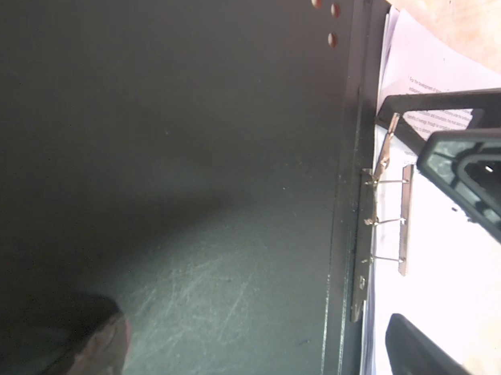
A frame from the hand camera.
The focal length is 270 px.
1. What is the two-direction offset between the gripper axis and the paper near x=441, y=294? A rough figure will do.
Go 0.20 m to the right and 0.14 m down.
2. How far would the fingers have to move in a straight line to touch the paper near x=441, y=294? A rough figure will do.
Around 0.28 m to the paper near x=441, y=294.
